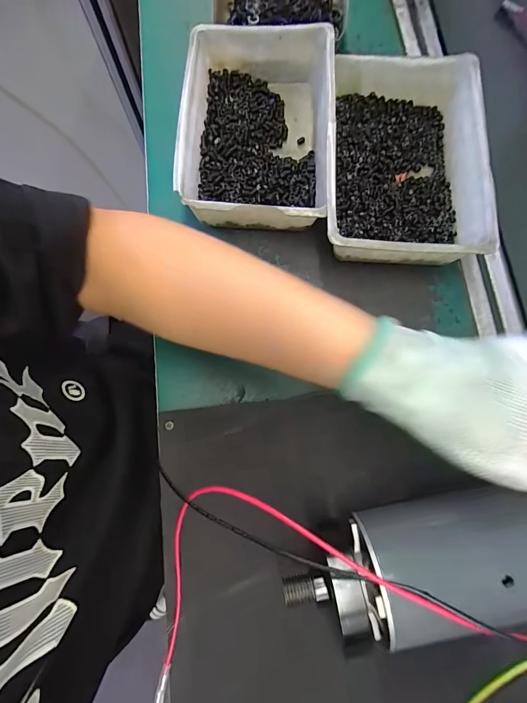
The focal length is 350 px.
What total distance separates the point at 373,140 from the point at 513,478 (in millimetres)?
328

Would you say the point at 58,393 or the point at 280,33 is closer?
the point at 58,393

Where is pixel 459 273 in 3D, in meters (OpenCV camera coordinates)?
(0.183, -0.073, 0.328)

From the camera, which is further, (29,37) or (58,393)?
(29,37)

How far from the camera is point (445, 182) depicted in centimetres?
34.8

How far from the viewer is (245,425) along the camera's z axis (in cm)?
30.9

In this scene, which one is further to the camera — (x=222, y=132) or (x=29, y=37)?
(x=29, y=37)

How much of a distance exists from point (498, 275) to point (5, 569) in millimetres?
447

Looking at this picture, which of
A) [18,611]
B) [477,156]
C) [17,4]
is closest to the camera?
[18,611]

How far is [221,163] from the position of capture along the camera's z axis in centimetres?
34.7

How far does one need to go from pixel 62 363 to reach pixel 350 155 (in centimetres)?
32.1

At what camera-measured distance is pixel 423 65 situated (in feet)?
1.077

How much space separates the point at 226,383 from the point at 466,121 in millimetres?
328

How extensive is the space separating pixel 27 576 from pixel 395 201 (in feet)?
1.328

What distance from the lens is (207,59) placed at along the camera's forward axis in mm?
364

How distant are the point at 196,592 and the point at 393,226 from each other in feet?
1.188

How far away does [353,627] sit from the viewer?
0.218 metres

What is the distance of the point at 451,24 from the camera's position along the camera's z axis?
19.06 inches

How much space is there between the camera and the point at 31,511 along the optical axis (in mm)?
213

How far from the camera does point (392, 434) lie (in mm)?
303

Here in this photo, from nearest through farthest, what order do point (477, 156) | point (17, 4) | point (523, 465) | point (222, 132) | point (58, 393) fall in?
point (523, 465) → point (58, 393) → point (477, 156) → point (222, 132) → point (17, 4)

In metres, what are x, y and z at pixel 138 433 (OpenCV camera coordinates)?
(-0.116, 0.076, 0.324)

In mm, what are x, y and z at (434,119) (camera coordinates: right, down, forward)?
(177, -241, 364)
